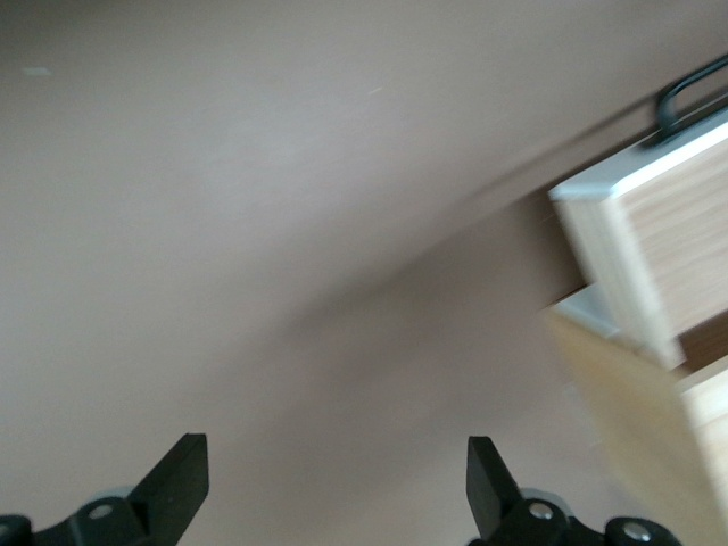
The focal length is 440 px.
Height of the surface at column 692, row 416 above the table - 19.3 centimeters.
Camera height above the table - 44.6 centimeters.
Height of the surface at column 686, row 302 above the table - 12.8 centimeters.
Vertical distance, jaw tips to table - 29.8 centimeters.
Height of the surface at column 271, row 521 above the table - 0.0 centimeters.
